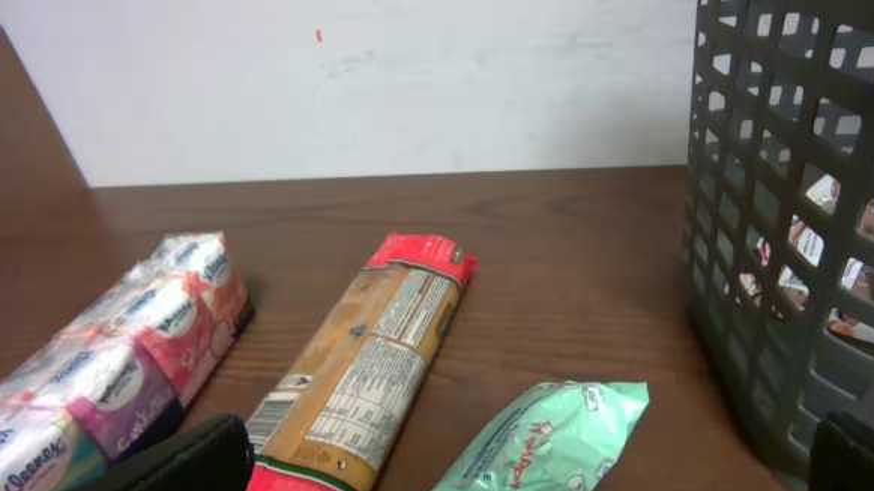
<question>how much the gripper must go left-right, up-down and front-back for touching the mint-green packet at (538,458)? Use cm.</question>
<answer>right by 2.6, then down by 10.4, then forward by 9.2</answer>
